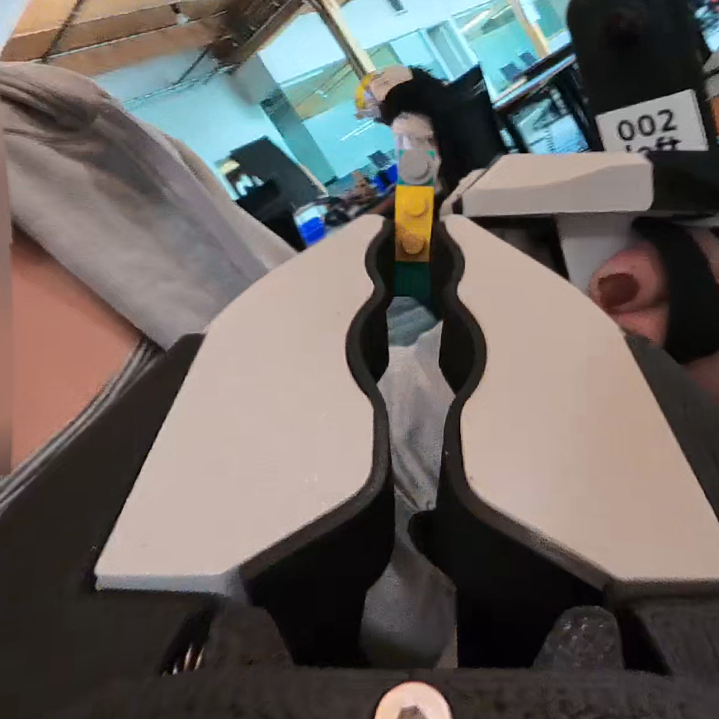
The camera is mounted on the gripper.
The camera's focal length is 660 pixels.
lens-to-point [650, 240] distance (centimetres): 17.7
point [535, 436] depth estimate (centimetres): 7.9
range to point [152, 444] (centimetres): 8.3
